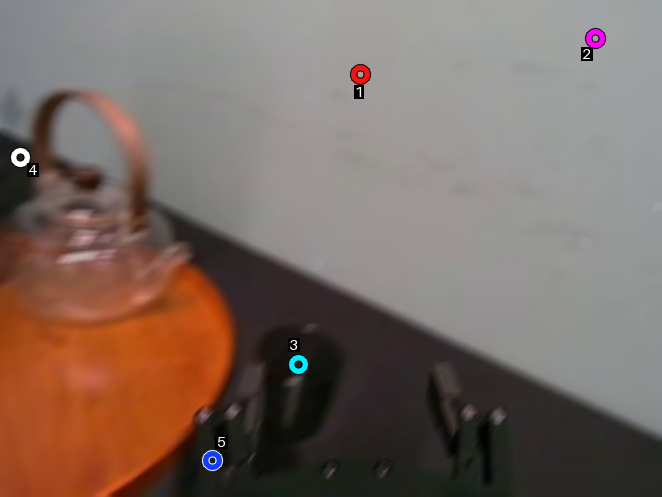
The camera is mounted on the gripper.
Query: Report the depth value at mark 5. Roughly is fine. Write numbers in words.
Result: fourteen centimetres
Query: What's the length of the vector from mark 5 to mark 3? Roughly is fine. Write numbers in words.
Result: twenty centimetres
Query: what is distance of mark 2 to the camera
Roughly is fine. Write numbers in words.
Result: thirty-three centimetres
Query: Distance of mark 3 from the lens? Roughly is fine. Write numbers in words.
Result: thirty-four centimetres
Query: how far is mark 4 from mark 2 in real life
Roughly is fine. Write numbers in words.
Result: seventy-nine centimetres
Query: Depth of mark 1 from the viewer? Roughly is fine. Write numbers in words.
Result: forty-three centimetres
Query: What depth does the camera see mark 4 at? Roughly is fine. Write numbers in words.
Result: sixty-five centimetres
